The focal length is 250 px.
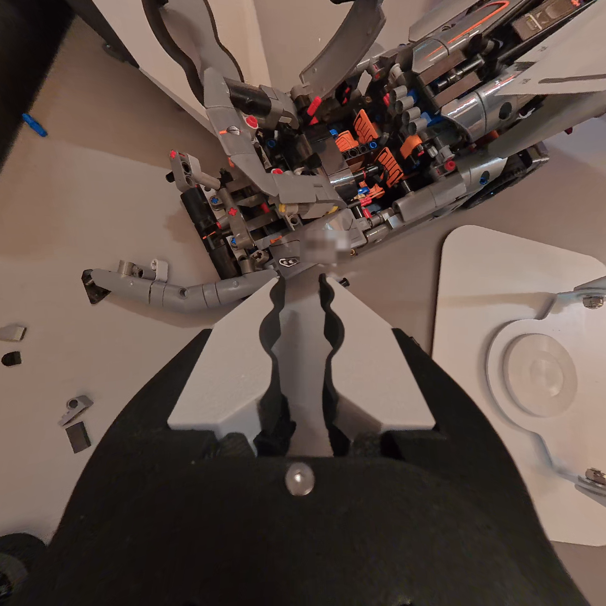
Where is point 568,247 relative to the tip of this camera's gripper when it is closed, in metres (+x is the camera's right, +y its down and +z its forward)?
(0.239, -0.035, 0.077)

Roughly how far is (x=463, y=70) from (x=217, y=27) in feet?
0.454

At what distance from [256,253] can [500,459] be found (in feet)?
0.459

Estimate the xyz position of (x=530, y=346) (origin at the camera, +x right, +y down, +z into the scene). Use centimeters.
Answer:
(17.5, 3.4, 19.6)

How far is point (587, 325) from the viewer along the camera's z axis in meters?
0.213

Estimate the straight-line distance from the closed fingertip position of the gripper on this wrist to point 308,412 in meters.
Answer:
0.094

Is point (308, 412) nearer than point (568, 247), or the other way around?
point (308, 412)

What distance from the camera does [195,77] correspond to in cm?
15.2

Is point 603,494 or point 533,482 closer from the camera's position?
point 603,494

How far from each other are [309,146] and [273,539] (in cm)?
17.4

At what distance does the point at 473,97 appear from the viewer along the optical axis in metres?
0.145

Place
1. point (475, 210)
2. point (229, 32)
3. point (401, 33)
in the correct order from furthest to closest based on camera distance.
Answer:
1. point (401, 33)
2. point (475, 210)
3. point (229, 32)

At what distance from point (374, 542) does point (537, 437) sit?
23.3 centimetres

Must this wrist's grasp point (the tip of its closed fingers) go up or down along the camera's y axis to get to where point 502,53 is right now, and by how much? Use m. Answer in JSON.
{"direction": "up", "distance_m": 0.128}

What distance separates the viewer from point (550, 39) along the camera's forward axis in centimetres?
10.3

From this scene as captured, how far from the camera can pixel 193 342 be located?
87 millimetres

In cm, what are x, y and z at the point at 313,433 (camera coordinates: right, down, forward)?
(0.7, 9.0, 17.5)

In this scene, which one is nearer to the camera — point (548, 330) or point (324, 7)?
point (548, 330)

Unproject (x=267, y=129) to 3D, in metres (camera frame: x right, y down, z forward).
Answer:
(-0.020, -0.100, 0.147)

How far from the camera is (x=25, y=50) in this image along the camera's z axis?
17.7 centimetres

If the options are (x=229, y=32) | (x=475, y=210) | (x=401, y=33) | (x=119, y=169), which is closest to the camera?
(x=229, y=32)

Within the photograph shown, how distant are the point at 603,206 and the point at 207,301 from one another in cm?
36.8

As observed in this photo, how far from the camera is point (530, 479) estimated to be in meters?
0.187

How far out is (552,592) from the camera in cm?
4.0

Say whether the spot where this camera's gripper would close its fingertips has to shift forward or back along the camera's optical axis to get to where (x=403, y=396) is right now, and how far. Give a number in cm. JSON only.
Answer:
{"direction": "back", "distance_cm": 8.3}

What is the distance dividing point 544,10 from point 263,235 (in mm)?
199

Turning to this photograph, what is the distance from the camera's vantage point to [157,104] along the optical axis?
0.649ft
